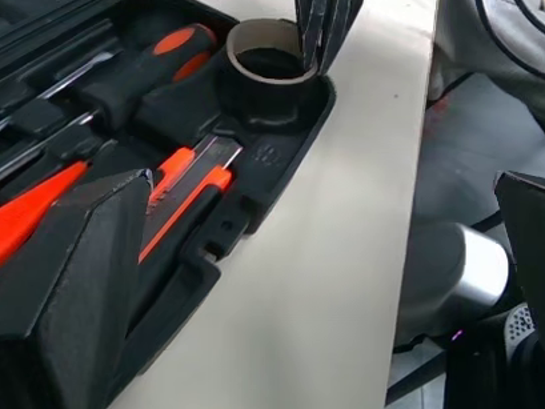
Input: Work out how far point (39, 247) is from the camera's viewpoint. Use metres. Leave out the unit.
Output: 0.070
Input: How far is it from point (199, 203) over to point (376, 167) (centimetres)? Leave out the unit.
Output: 10.6
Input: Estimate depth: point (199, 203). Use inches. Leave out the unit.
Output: 8.6
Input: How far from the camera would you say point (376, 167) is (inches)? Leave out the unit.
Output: 11.0
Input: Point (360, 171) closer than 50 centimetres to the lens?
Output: yes
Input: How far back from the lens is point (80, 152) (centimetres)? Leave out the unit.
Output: 22.2
